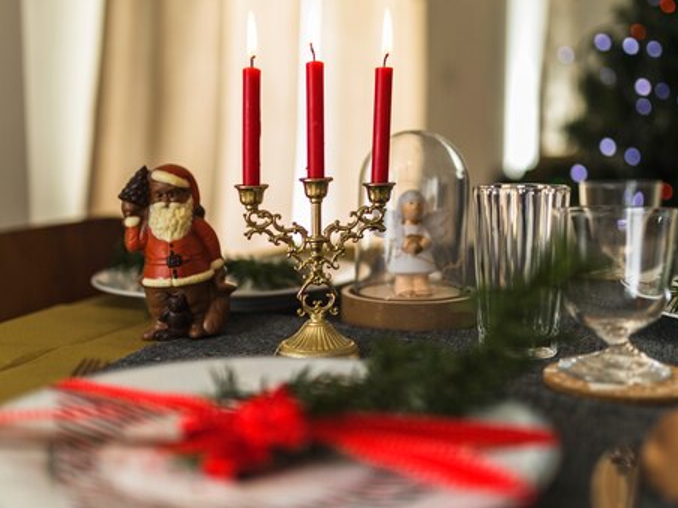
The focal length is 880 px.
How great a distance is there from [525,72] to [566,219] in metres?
5.50

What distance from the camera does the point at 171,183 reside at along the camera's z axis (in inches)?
35.4

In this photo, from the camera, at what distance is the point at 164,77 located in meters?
2.30

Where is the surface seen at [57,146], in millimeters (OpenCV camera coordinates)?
(-724, -278, 2250)

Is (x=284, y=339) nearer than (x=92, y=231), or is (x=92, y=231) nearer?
(x=284, y=339)

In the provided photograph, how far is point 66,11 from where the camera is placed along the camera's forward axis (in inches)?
86.5

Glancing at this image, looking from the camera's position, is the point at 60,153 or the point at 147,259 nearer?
the point at 147,259

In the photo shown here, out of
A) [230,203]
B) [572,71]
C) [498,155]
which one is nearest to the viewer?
[230,203]

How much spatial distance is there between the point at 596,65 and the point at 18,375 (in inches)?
146

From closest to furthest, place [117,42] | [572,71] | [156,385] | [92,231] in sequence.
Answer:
[156,385] → [92,231] → [117,42] → [572,71]

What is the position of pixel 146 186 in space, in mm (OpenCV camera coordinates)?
(-200, -70, 908)

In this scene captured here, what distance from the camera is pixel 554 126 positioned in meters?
6.67

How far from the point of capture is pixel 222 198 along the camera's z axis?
2596 millimetres

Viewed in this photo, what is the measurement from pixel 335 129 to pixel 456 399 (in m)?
2.96

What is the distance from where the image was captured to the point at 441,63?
463 cm

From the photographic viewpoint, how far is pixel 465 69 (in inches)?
188

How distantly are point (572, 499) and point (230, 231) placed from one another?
2.19 meters

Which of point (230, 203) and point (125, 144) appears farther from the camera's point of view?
point (230, 203)

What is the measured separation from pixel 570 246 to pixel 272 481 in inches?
13.4

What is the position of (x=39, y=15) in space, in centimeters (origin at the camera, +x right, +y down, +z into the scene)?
(-75, -60, 218)

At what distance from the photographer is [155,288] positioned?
92 centimetres

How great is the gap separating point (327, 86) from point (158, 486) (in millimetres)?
3072

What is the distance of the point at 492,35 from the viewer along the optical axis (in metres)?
4.76
